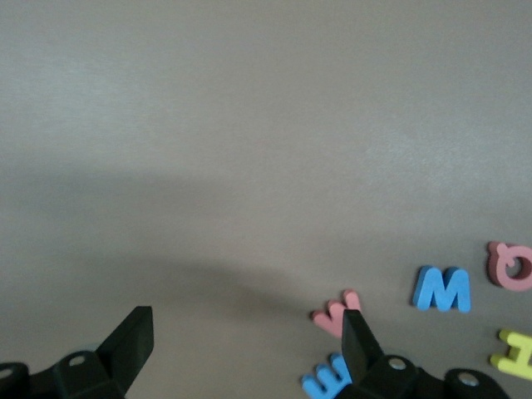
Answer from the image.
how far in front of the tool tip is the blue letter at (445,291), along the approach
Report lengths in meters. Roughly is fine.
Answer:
0.06 meters
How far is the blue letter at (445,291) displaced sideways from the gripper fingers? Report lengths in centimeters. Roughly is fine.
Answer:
Right: 14 centimeters
